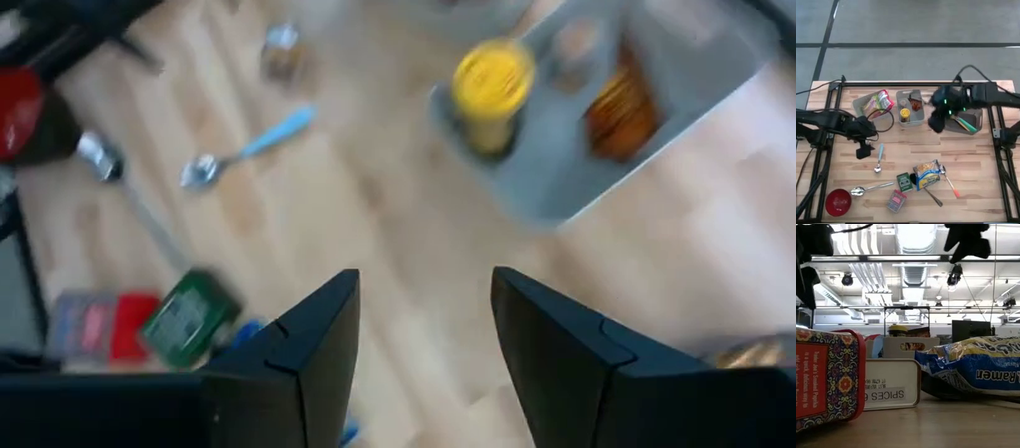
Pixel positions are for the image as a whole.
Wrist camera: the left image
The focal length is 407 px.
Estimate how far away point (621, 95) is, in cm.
27.2
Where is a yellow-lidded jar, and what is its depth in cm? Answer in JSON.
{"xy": [495, 81], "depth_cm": 26.0}
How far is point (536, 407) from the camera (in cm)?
8.1
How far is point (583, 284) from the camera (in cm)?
32.8
